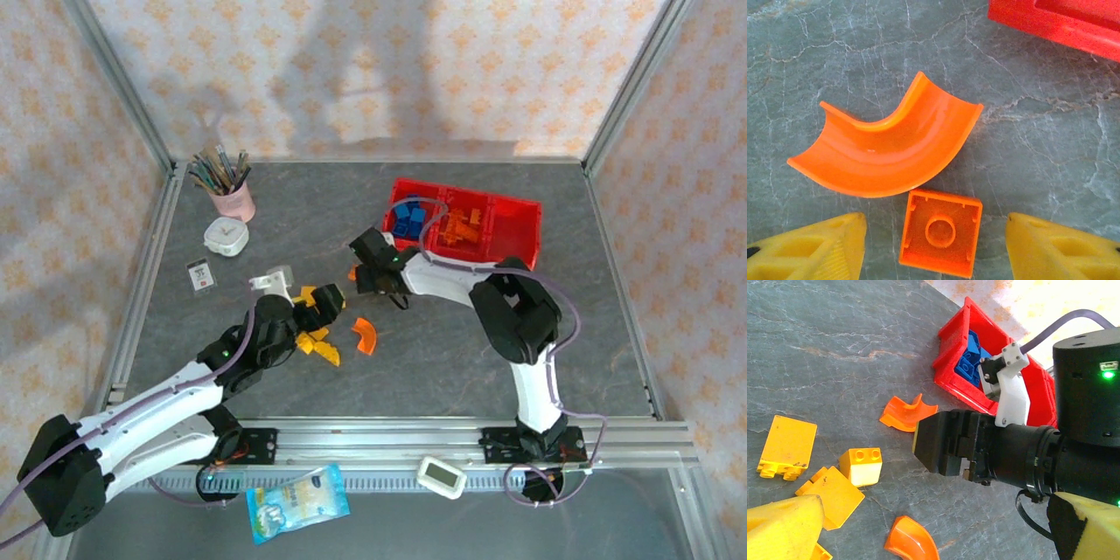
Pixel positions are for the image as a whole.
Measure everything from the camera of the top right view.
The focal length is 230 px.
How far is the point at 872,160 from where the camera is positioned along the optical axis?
0.336 ft

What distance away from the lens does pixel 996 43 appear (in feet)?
0.37

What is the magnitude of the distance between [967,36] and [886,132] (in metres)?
0.06

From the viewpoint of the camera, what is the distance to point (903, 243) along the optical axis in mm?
97

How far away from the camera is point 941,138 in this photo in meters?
0.10

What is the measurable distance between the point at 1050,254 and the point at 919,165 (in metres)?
0.06

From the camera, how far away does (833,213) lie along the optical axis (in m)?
0.12

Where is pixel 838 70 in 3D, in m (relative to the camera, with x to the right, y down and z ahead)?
(-0.052, -0.036, 0.120)

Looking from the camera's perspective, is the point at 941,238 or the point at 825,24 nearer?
the point at 941,238

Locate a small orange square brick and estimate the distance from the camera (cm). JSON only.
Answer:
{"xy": [941, 239], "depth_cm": 9.9}

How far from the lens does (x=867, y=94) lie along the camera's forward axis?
0.385 feet

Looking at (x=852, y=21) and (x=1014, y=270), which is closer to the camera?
(x=1014, y=270)

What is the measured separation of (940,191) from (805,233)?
5.9cm

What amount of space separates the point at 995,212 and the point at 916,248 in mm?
40

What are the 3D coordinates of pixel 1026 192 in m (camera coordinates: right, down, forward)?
(0.043, 0.026, 0.108)

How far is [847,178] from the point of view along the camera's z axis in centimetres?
10.0

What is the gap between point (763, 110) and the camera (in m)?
0.12
